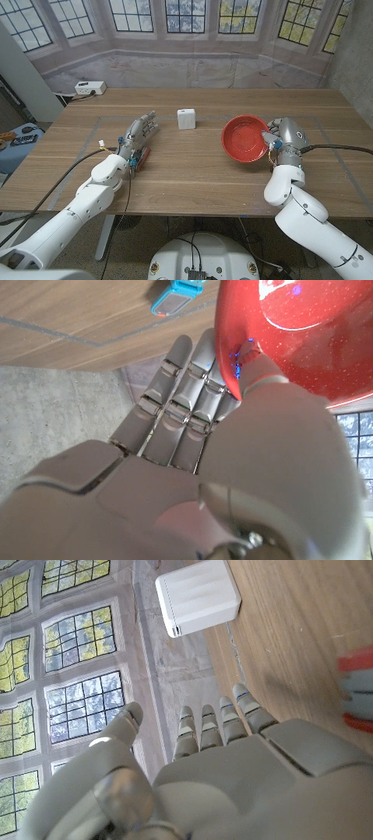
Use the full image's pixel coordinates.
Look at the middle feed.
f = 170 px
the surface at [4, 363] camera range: 42 centimeters.
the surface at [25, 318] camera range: 27 centimeters.
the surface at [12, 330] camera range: 30 centimeters.
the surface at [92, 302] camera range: 27 centimeters.
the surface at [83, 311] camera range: 29 centimeters.
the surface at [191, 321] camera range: 41 centimeters.
